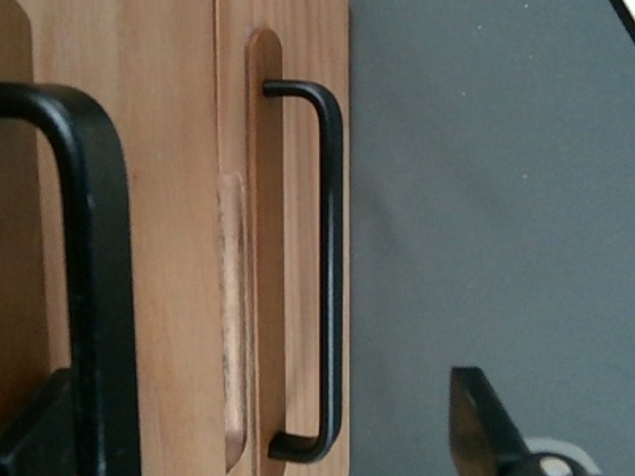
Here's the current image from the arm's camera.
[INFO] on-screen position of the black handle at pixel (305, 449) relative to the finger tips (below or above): below
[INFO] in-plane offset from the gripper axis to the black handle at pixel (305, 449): right by 1.1 cm, then down by 8.8 cm
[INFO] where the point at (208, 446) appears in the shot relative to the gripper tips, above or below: below
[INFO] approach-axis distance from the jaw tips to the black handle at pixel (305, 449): 10.8 cm
